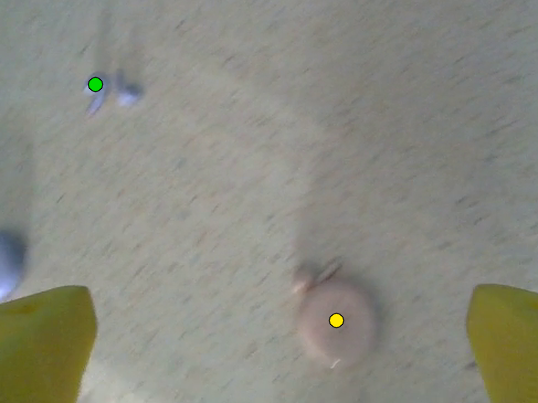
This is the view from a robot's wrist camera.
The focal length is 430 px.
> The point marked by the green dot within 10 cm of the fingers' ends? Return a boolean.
false
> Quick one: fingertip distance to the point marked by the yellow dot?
17.9 cm
